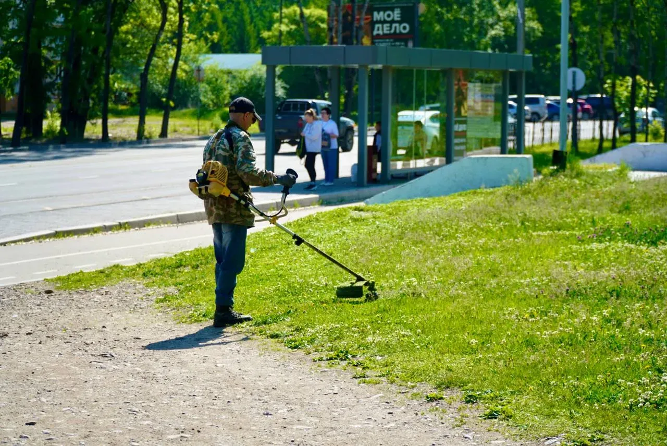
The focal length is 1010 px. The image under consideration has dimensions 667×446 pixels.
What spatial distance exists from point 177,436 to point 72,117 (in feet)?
115

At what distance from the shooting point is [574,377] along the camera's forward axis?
6.27 meters

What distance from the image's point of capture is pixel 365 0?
44.5 m

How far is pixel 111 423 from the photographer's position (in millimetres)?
5723

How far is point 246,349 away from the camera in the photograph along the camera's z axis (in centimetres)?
748

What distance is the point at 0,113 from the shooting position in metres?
52.1

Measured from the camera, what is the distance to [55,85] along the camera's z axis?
3962cm

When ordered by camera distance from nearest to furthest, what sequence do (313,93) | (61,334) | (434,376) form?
(434,376) → (61,334) → (313,93)

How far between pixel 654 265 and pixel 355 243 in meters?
3.54

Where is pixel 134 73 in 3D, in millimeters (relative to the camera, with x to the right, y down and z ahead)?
(-13057, -9797, 66250)

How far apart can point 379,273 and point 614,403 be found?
14.5 feet

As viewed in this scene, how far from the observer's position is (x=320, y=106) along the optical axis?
3638cm

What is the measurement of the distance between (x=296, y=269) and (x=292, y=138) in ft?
82.5

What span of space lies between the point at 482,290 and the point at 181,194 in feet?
38.7

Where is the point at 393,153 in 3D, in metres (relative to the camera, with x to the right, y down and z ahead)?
(1.34, -1.56, 22.66)

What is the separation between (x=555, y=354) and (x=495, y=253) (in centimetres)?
443

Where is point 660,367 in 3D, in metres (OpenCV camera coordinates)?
(2.07, 0.91, 6.40)

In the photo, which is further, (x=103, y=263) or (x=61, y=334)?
(x=103, y=263)

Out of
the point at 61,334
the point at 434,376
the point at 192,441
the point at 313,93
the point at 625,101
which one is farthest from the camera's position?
the point at 313,93

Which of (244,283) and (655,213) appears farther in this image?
(655,213)

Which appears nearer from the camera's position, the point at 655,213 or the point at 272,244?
the point at 272,244

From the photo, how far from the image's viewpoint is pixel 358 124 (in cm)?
2195

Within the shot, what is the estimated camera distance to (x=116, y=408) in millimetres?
6016
